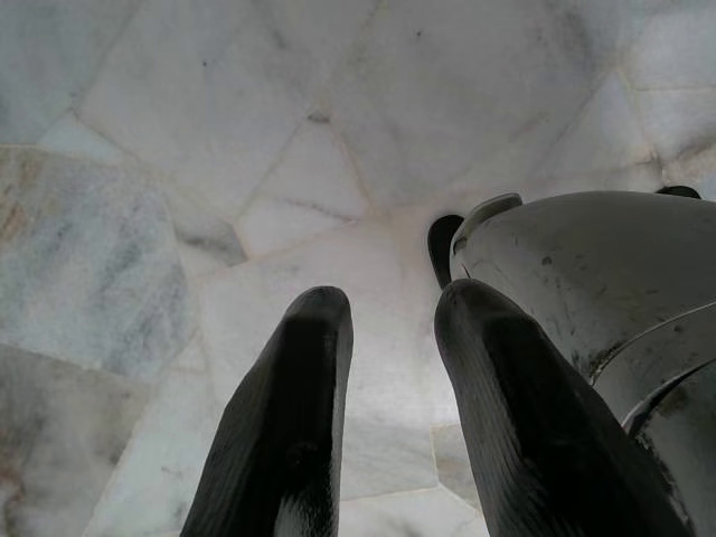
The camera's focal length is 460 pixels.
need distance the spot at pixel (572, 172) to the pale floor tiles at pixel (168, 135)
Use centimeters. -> 57.6
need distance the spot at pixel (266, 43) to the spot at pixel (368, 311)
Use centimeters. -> 40.8
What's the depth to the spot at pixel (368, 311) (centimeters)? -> 66.0
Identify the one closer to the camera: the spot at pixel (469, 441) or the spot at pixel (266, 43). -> spot at pixel (469, 441)
